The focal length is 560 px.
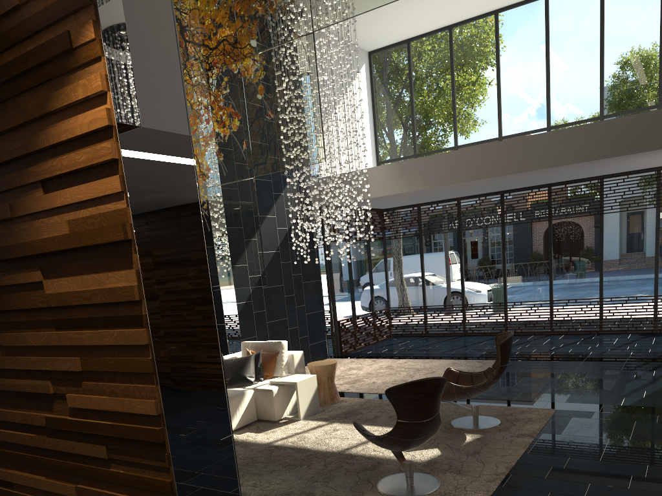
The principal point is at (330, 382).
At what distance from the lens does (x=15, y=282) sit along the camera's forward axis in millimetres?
2107

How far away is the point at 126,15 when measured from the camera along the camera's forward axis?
1.68 metres

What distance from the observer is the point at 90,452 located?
6.83 ft

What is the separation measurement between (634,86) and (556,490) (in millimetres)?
8437

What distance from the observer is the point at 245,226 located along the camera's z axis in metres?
3.03

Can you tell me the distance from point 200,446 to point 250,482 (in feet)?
9.17

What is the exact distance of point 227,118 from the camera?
115 inches

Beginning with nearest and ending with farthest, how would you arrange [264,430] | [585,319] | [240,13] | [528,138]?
[240,13], [264,430], [528,138], [585,319]

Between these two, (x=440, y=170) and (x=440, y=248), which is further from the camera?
(x=440, y=248)

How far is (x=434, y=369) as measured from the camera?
340 inches

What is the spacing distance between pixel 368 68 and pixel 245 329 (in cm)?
673

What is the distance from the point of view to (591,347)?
913 cm

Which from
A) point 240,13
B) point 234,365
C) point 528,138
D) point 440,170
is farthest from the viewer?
point 440,170

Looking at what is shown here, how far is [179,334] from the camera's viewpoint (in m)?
1.89

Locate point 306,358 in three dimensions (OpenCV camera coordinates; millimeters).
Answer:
(-435, -413, 9998)

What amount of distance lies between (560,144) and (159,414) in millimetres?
8033

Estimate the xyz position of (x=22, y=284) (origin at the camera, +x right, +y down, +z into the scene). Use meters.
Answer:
(-1.16, -0.37, 2.10)

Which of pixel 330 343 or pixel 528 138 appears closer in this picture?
pixel 528 138

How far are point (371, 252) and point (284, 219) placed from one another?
3002 millimetres

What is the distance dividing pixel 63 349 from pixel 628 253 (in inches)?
401

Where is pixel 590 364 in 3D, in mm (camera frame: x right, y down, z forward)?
(3685, -245, 7915)

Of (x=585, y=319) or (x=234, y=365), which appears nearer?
(x=234, y=365)

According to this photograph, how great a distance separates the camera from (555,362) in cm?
827
